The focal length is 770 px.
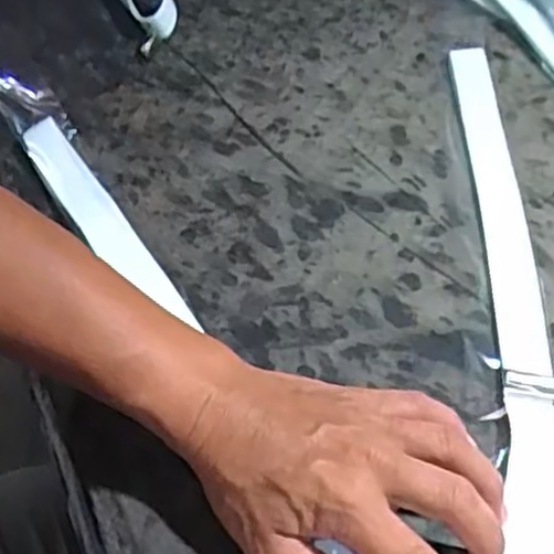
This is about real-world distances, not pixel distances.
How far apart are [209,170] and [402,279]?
0.512ft

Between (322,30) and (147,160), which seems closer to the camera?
(147,160)

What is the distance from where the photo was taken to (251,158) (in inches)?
21.64

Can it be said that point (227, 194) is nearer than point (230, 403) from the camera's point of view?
No

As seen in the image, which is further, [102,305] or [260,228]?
[260,228]

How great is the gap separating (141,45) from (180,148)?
12.9 centimetres

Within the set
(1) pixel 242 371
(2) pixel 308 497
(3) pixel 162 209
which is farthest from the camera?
(3) pixel 162 209

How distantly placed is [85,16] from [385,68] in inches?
10.62

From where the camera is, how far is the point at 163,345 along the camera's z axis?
36.7 centimetres

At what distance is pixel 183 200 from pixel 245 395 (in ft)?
0.642

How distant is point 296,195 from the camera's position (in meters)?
0.526

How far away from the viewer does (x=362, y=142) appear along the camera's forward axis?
557 mm

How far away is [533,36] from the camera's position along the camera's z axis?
2.056 ft

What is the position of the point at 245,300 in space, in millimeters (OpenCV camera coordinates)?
(-19, 14, 467)

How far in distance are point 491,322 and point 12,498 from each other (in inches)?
13.70

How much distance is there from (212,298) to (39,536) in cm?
21.1

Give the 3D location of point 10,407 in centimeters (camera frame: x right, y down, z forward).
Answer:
(-47.7, 23.4, 136.6)

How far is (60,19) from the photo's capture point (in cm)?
66.2

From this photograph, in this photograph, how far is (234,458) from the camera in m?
0.348

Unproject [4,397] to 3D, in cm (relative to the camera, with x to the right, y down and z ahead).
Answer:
(-48.7, 21.7, 136.3)

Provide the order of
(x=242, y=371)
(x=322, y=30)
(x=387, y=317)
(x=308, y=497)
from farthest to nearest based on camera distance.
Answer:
(x=322, y=30)
(x=387, y=317)
(x=242, y=371)
(x=308, y=497)

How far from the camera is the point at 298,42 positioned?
640 mm

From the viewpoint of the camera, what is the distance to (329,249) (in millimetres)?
494
